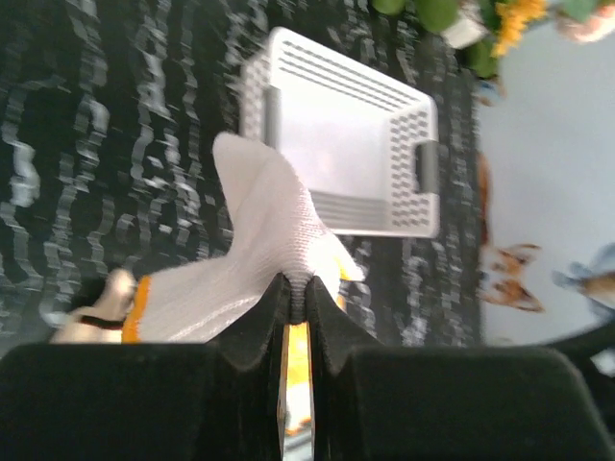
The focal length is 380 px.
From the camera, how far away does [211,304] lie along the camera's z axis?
16.6 centimetres

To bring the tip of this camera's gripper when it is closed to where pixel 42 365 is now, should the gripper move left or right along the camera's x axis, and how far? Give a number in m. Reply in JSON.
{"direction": "left", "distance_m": 0.022}

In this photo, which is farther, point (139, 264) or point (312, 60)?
point (312, 60)

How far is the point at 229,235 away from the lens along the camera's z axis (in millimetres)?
432

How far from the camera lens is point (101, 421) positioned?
1.19 inches

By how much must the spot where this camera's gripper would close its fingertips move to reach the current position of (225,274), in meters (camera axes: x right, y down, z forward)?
(-0.033, -0.001, 0.019)

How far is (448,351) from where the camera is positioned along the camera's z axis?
0.034 meters

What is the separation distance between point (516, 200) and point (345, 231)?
54.2 centimetres

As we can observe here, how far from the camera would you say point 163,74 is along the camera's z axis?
38.7 centimetres

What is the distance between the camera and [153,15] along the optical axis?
38.2cm

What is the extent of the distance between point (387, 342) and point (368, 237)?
0.176 meters

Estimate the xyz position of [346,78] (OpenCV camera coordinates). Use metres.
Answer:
(0.061, -0.205, 0.494)

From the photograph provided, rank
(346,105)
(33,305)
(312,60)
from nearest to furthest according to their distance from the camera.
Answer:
(33,305), (312,60), (346,105)

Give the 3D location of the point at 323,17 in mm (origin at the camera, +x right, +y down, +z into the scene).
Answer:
(33, -309, 534)

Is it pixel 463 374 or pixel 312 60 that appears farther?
pixel 312 60

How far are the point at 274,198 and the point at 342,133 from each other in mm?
405

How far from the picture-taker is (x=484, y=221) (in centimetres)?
88.6

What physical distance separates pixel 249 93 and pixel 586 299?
75.0 cm

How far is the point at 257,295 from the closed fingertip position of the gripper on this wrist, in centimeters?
1.9

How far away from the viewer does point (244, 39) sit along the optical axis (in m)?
0.449

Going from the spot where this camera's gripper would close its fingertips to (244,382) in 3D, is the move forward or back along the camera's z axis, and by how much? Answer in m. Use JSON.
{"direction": "back", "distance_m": 0.102}

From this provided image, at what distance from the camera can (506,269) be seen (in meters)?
0.846

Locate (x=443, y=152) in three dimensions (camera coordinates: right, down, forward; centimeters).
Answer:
(27.9, -15.9, 73.1)

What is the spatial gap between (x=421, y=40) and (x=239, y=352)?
2.509 ft

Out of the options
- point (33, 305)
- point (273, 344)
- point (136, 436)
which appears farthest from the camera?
point (33, 305)

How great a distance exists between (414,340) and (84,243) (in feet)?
1.759

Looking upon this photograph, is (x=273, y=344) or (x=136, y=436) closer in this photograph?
(x=136, y=436)
